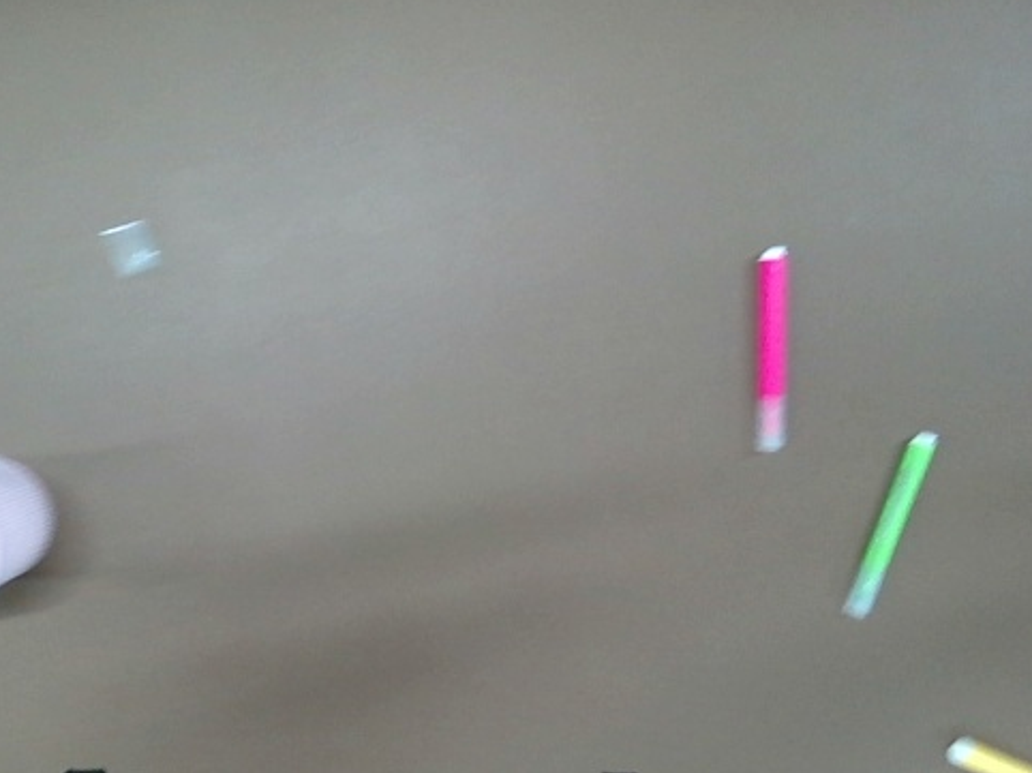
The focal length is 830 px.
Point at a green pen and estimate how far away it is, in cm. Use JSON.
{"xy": [919, 452], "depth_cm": 56.6}
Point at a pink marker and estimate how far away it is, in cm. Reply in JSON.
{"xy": [771, 414], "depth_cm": 55.7}
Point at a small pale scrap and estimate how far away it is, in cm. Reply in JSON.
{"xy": [133, 253], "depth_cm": 51.3}
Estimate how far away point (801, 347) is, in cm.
55.6
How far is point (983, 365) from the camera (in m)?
0.568
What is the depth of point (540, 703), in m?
0.578
